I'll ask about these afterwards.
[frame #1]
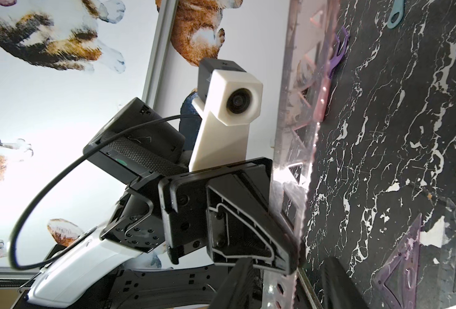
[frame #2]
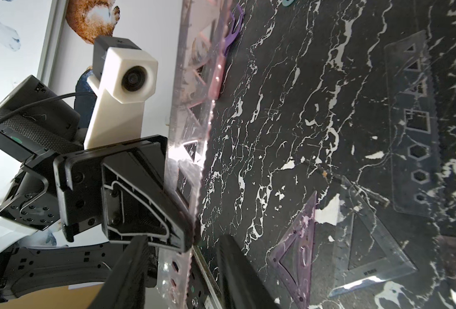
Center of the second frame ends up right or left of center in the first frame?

right

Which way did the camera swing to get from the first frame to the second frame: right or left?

right

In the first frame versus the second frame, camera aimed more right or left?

left

